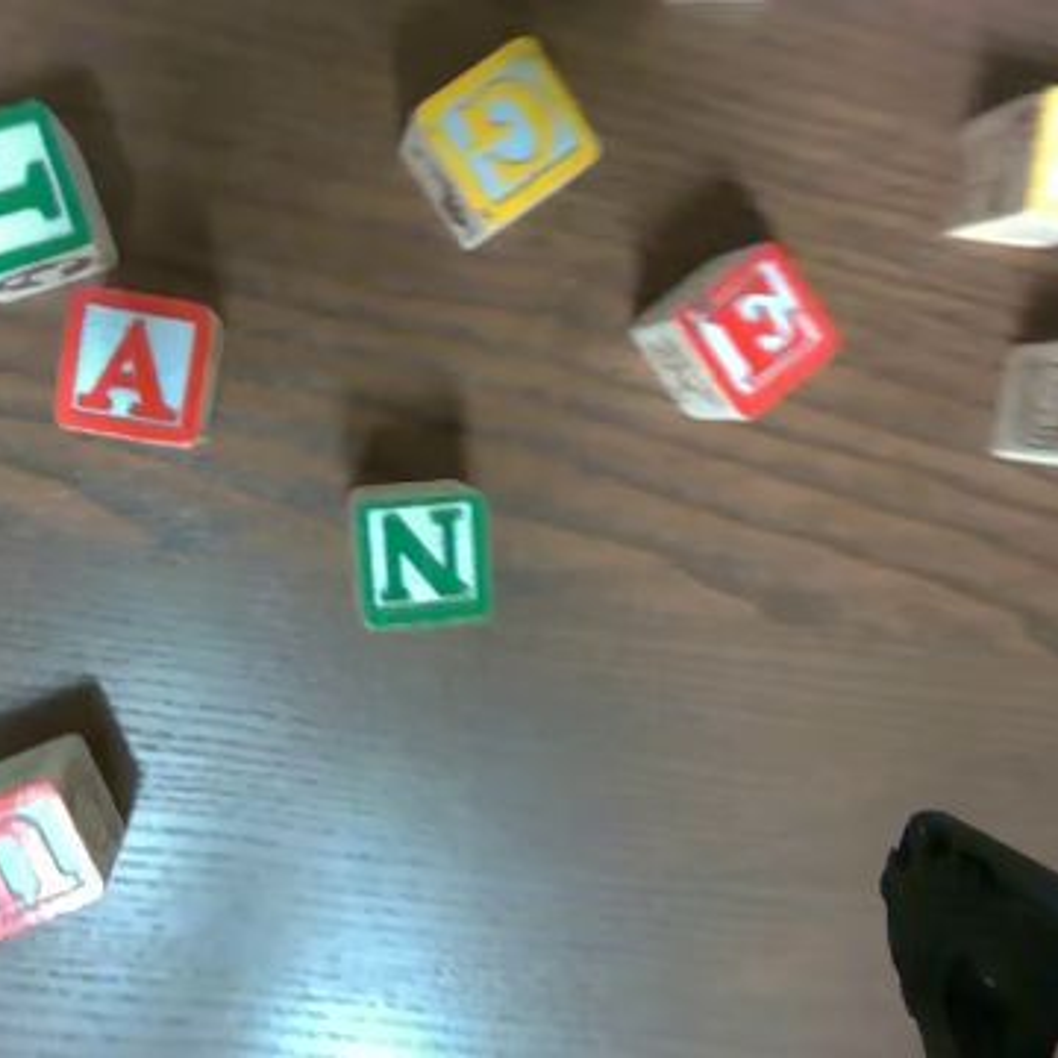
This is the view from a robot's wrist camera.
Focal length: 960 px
Moving the U-like letter @ (39, 847) over to the blue letter @ (501, 139) requires a horizontal shift in the frame to the right.
the on-screen vertical direction for getting the blue letter @ (501, 139) to the U-like letter @ (39, 847) is down
